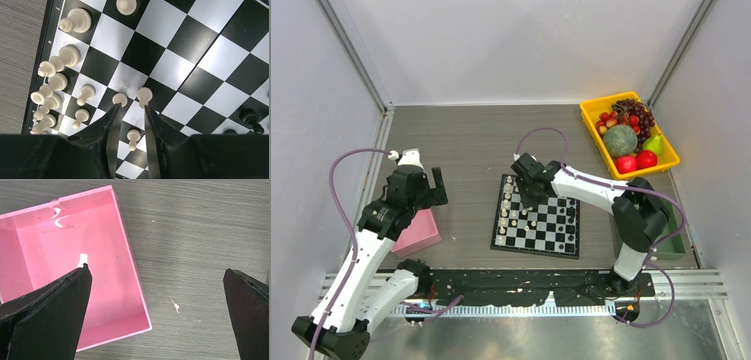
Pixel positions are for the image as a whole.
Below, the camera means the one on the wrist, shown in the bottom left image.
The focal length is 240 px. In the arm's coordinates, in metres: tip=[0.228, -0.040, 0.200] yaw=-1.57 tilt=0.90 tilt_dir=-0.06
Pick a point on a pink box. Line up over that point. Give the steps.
Pink box: pixel (30, 280)
Where the gripper would land: (149, 261)
Gap right in the image ≈ -0.163 m
Gap up in the image ≈ -0.025 m
Image right, in the arm's axes = (cos(yaw), sin(yaw)) = (cos(-1.57), sin(-1.57)) = (0.001, -1.000)
Image up, in the arm's axes = (-sin(yaw), cos(yaw)) = (1.000, 0.001)
Move = gap right · image right + gap up · image up = -0.163 · (0.001, -1.000) + (-0.025) · (1.000, 0.001) = (-0.025, 0.163) m
New position = tip + move = (0.228, -0.040) + (-0.025, 0.163) = (0.203, 0.123) m
Distance to move = √((-0.025)² + 0.163²) = 0.165 m
Lined up before moving (within 0.02 m)? 0.165 ≥ 0.02, so no
